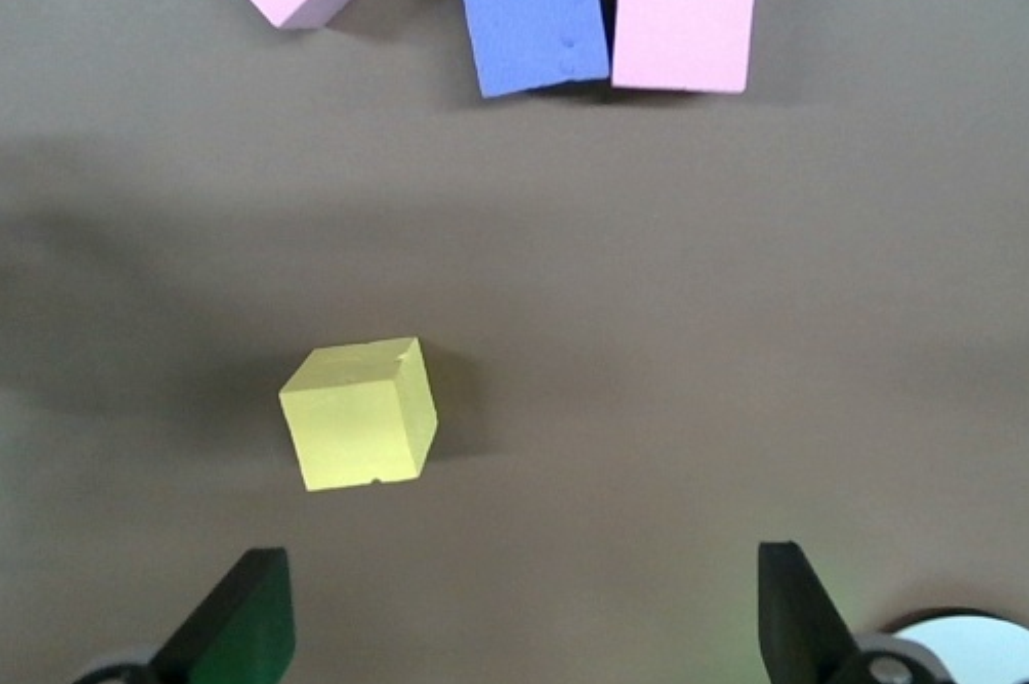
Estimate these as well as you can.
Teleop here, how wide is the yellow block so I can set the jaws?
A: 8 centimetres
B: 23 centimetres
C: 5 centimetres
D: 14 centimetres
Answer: A
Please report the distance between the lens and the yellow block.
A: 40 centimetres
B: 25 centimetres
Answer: A
